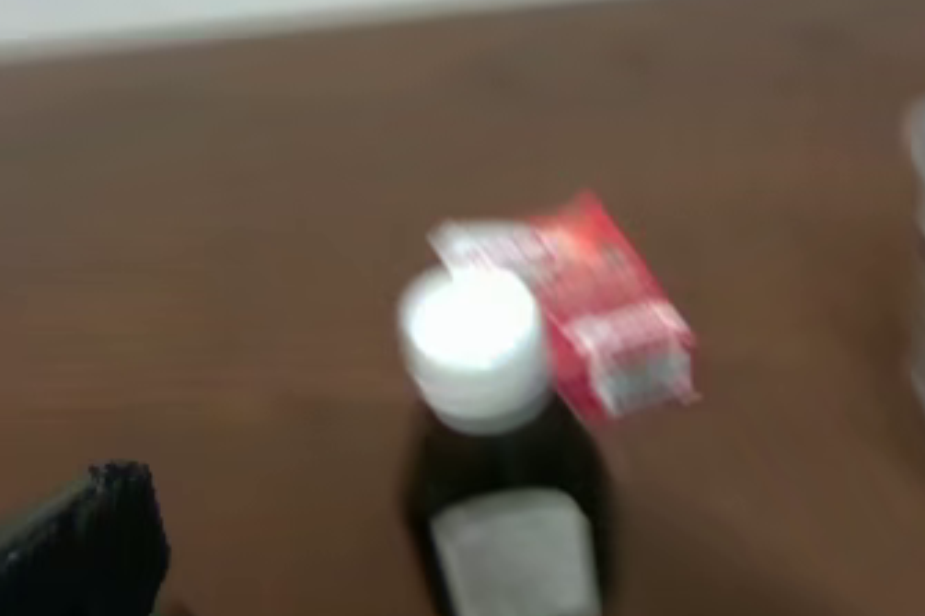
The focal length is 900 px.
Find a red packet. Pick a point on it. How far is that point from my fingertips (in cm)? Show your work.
Where the fingertips would meet: at (554, 502), depth ≈ 9.5 cm
Red packet: at (622, 335), depth ≈ 29.6 cm
Forward = object depth − fingertip depth = 29.6 − 9.5 = 20.1 cm
Right of the fingertips ≈ 2.0 cm
Down from the fingertips ≈ 1.6 cm
Straight-line distance = √(forward² + right² + down²) = √(20.1² + 2.0² + 1.6²) = 20.3 cm
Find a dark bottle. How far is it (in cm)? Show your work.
Location: (506, 487)
Opposite edges: (412, 460), (596, 458)
Size in pixels = √((596 − 412)² + (460 − 458)²) = 184 px
True size ≈ 4.6 cm
Distance = focal length × true size / size in pixels = 900 × 4.6 / 184 = 22.5 cm
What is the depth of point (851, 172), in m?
0.414
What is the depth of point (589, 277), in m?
0.318
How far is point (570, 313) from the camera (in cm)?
30.2
